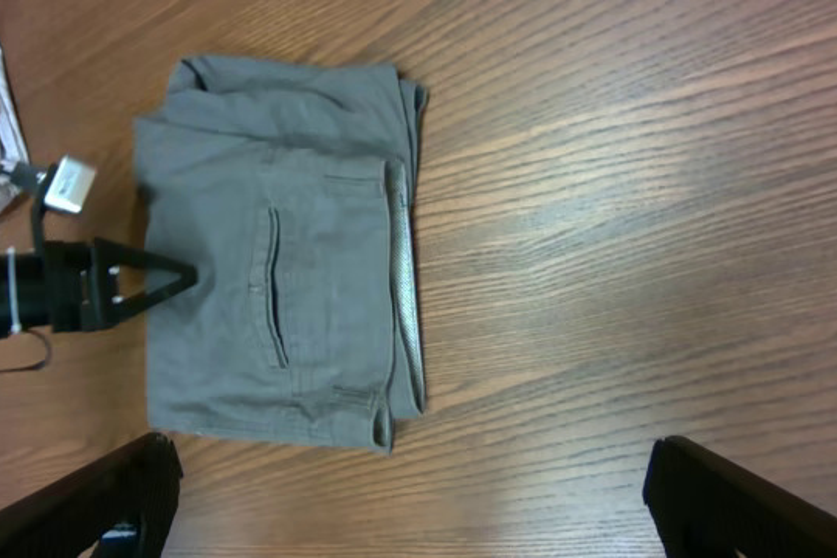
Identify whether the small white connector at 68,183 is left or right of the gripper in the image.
Left.
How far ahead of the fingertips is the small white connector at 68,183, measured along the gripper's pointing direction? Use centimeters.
Around 28.9 centimetres.
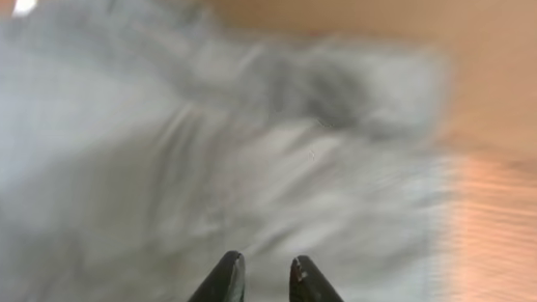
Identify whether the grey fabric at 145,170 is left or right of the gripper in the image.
Left.
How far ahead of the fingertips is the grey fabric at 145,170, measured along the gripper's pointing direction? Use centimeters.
Around 12.6 centimetres.
